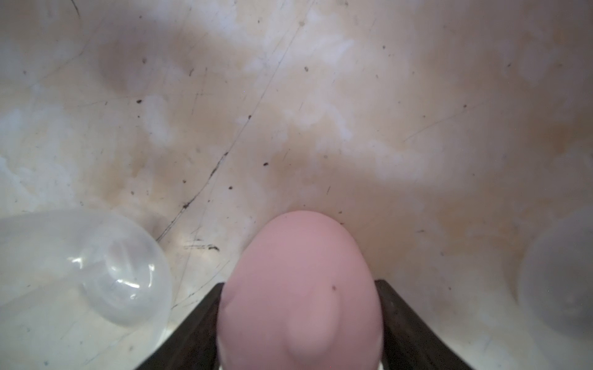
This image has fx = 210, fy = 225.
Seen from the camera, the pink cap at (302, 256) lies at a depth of 7 cm.
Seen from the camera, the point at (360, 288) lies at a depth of 8 cm.
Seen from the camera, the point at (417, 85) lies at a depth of 10 cm.
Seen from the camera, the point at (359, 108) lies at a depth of 10 cm.
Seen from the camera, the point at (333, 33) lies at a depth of 10 cm.
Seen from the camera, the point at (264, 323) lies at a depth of 6 cm.
